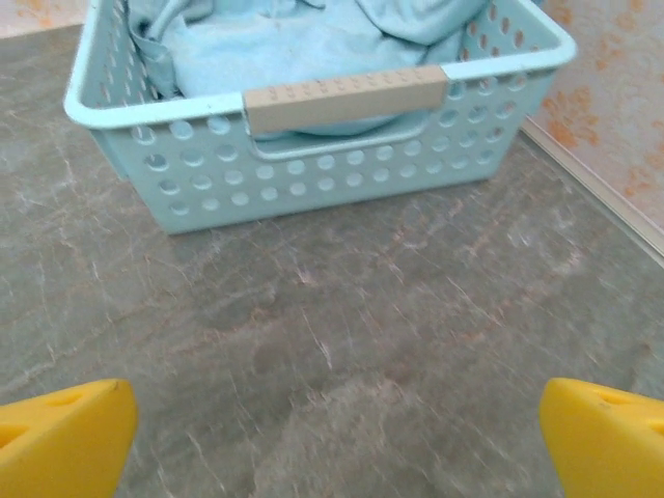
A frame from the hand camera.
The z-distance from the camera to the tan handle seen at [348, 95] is 153 mm.
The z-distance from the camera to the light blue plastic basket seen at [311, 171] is 196 mm.
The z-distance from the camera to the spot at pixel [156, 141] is 158 mm.
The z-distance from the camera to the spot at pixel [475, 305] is 192 mm.
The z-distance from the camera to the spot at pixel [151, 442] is 157 mm.
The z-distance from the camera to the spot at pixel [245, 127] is 158 mm.
